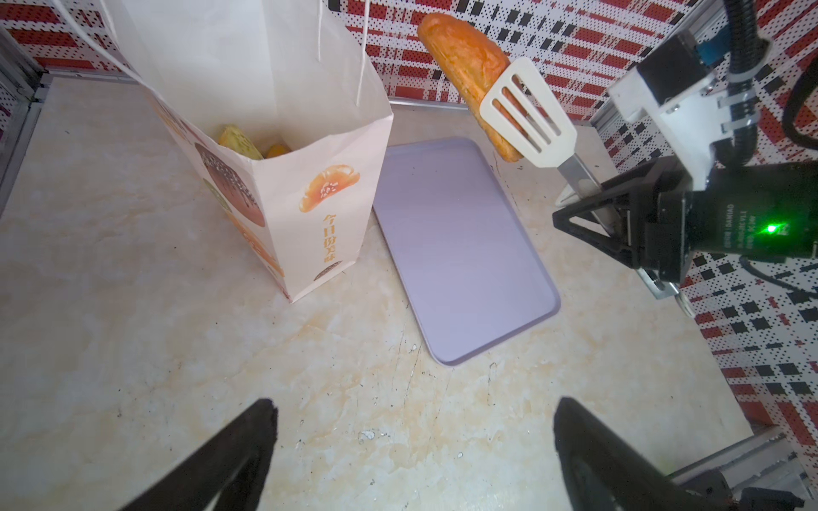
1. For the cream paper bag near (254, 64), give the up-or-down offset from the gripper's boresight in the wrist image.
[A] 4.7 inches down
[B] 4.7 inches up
B
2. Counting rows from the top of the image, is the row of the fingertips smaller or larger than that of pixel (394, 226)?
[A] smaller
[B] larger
B
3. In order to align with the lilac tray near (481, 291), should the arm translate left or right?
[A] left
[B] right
B
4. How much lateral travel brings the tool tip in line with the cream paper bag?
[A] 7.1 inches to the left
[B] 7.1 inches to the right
A
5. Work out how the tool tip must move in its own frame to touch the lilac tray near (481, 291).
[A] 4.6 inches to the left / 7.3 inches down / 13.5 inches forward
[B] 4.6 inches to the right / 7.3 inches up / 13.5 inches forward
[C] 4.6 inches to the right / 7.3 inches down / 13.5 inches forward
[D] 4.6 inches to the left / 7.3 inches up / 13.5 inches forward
C
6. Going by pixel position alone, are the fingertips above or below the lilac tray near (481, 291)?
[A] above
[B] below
B
